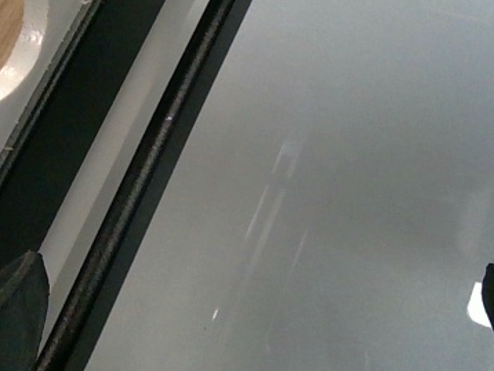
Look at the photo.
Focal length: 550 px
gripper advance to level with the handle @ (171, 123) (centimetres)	4.1
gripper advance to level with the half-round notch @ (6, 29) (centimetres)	11.9
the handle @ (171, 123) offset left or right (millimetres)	18 to the left
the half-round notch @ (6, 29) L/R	left
